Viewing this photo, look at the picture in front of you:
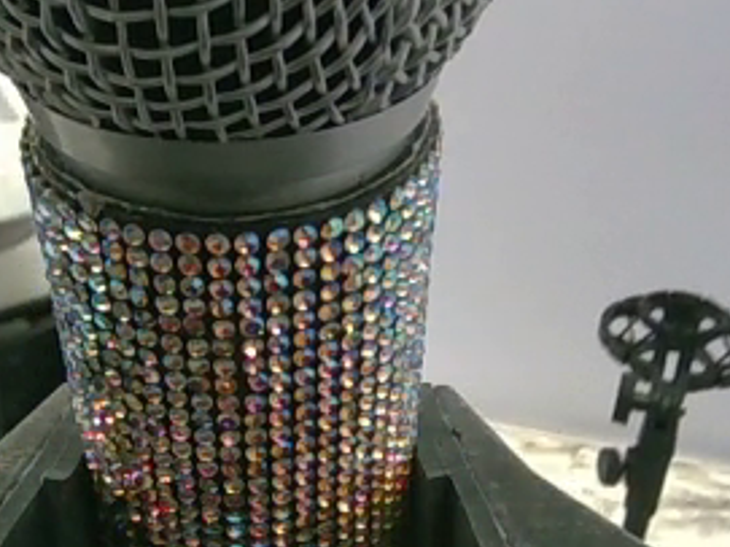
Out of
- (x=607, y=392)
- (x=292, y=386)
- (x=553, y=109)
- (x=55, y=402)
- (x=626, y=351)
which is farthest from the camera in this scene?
(x=607, y=392)

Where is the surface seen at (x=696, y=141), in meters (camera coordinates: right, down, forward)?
(0.230, -0.092, 0.749)

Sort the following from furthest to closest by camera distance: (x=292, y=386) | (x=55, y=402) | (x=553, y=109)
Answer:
(x=553, y=109) > (x=55, y=402) > (x=292, y=386)

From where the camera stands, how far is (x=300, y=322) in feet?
0.297

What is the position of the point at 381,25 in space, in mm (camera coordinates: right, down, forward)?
(1, -17, 74)

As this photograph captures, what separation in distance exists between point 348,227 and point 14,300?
0.653 feet

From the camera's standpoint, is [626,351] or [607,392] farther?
[607,392]

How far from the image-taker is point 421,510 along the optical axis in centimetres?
11.4

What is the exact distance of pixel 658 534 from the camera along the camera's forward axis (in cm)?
77.0

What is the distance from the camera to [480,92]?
0.760m

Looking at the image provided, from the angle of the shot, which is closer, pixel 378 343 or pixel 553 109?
pixel 378 343

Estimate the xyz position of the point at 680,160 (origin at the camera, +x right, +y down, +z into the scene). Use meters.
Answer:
(0.221, -0.080, 0.757)

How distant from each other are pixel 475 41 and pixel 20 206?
54.7cm

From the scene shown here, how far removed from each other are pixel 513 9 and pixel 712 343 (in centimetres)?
26.3

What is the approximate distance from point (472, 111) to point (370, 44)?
0.704 metres

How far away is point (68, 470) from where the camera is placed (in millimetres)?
110

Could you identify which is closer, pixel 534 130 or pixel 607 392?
pixel 534 130

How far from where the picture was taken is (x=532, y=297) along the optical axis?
82.8cm

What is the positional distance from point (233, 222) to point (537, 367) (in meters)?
0.791

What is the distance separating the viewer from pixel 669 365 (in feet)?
2.060

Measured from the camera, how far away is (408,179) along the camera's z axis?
0.091 metres

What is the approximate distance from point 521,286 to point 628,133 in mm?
145

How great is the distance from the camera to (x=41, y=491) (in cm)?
10.1
